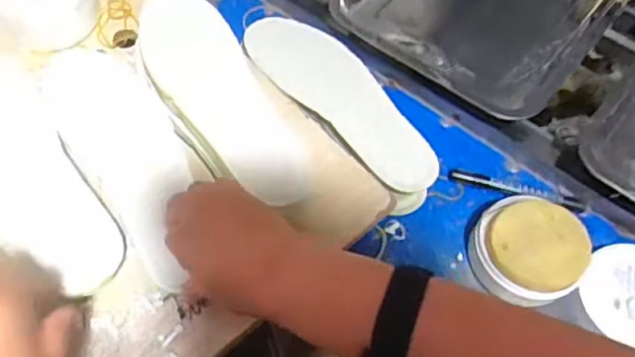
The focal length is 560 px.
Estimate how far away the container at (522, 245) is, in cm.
55.0
